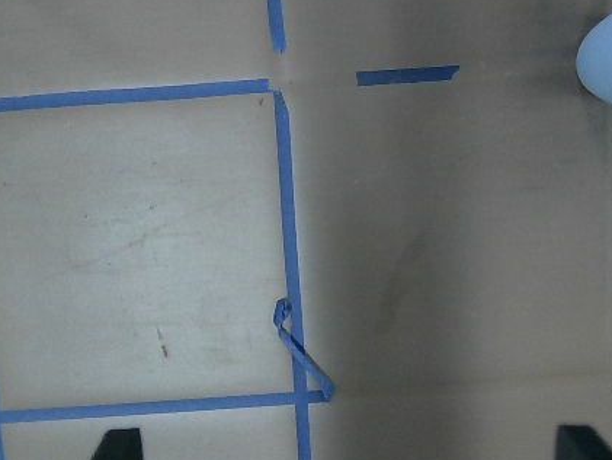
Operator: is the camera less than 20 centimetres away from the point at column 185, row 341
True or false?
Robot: False.
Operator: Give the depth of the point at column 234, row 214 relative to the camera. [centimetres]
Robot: About 49.9 centimetres.
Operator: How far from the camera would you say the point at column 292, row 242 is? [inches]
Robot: About 19.8 inches.
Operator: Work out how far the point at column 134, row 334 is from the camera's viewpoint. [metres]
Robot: About 0.517 metres.
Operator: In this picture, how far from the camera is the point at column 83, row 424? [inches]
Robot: About 20.9 inches.
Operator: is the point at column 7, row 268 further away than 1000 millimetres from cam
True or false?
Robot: False.
